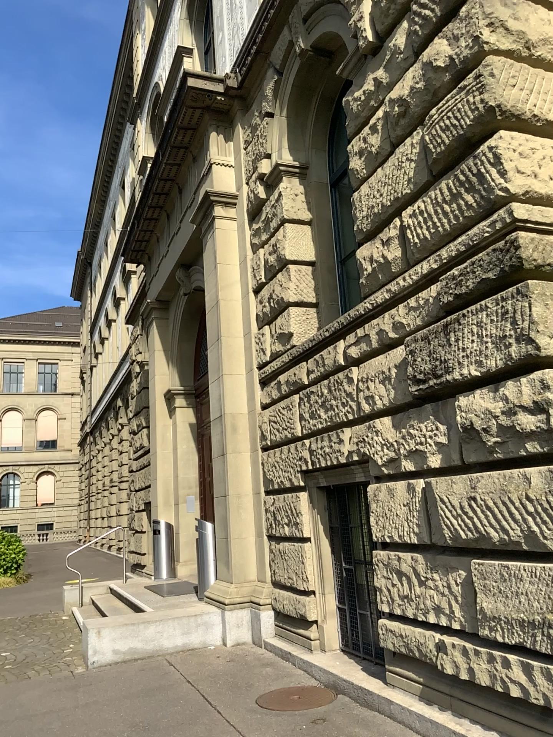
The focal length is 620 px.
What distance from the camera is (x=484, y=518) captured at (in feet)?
11.9

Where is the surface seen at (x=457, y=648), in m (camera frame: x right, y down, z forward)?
(1.14, 1.79, 3.85)

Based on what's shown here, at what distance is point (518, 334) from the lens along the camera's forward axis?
11.4ft

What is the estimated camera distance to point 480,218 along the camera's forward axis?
3941 millimetres

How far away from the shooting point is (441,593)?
4.01 m

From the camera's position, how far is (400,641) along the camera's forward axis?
14.6ft

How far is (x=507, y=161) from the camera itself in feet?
12.4

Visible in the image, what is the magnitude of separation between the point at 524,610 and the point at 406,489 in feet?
4.28

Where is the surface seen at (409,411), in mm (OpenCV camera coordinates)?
(980, 375, 4512)

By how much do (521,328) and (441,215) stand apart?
118cm

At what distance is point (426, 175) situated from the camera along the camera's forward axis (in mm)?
4469

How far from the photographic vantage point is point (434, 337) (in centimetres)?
416

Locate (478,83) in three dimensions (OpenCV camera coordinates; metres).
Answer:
(1.31, -1.79, 3.98)

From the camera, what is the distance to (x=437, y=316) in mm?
4188

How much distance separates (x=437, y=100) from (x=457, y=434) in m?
2.31
